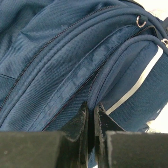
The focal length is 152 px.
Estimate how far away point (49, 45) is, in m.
0.13
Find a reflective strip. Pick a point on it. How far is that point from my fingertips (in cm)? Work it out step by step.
Where the fingertips would meet: pixel (91, 104), depth: about 14.9 cm
Reflective strip: pixel (138, 84), depth: about 15.0 cm
Ahead = object depth - fingertip depth = 15.0 - 14.9 = 0.1 cm
Right of the fingertips: about 4.7 cm
Down from the fingertips: about -2.0 cm
Straight-line distance = sqrt(ahead^2 + right^2 + down^2) = sqrt(0.1^2 + 4.7^2 + (-2.0)^2) = 5.1 cm
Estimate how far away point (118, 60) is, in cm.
12.5
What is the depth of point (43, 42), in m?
0.14
